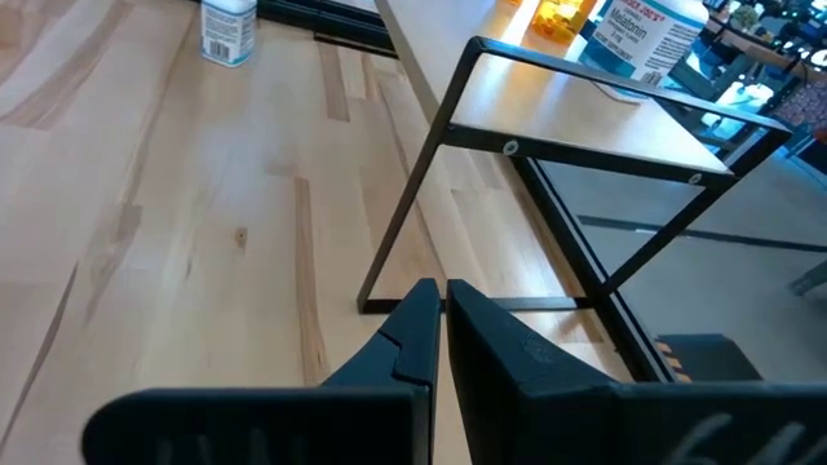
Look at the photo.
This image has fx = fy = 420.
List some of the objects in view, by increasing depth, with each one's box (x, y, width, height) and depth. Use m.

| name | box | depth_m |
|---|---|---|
| white pill bottle | [579, 0, 129, 85] | 0.248 |
| white pill bottle | [202, 0, 55, 67] | 0.390 |

